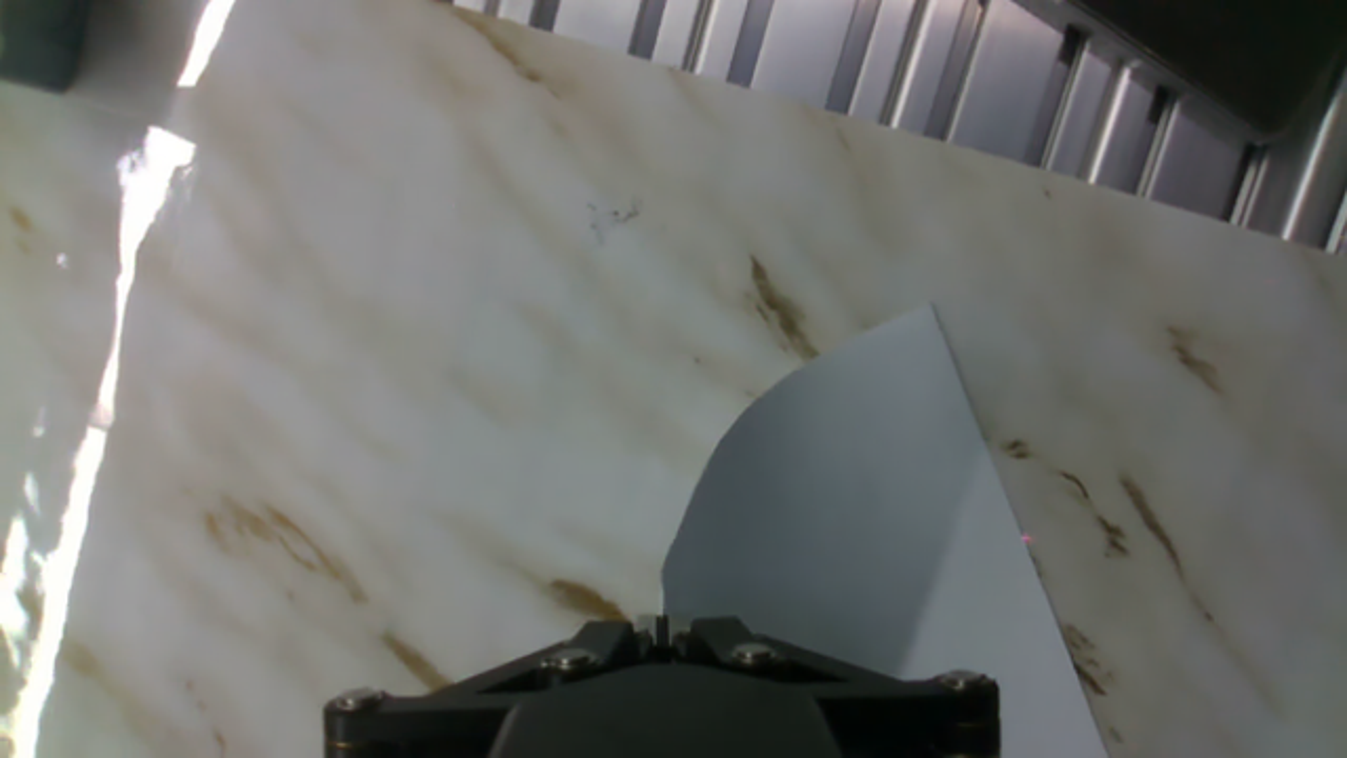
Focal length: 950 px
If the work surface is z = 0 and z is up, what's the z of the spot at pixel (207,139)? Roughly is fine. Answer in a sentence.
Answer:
It's 0 millimetres up.
